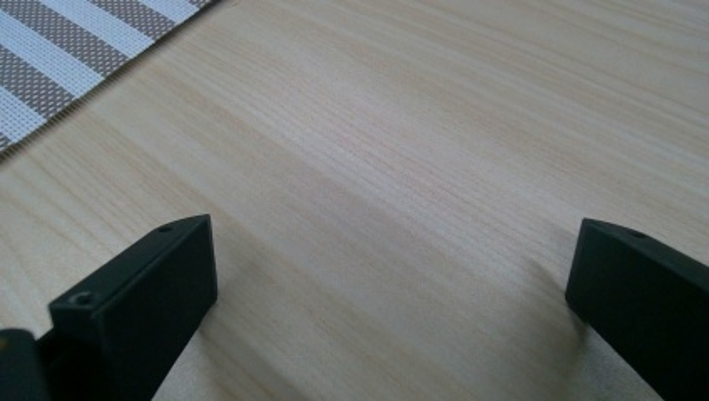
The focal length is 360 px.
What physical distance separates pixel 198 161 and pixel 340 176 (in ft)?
0.153

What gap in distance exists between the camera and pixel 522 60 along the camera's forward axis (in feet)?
0.461

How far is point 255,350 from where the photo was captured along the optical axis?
92 mm

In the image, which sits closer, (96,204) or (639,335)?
(639,335)

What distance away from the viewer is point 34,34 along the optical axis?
141mm

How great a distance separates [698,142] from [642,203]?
0.035m

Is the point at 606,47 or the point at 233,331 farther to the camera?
the point at 606,47

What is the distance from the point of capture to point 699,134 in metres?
0.125

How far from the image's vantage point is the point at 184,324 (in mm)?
68

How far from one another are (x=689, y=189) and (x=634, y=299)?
74mm

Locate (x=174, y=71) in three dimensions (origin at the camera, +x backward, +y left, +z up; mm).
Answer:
(-136, 67, 49)

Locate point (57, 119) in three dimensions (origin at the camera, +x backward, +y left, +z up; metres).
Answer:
(-0.125, 0.103, 0.028)

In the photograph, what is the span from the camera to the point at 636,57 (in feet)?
0.464

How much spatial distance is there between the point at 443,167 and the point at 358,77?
0.048 metres

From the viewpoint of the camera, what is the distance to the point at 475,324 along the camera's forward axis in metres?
0.096

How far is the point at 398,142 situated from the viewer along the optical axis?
12.2cm

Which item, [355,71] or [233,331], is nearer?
[233,331]
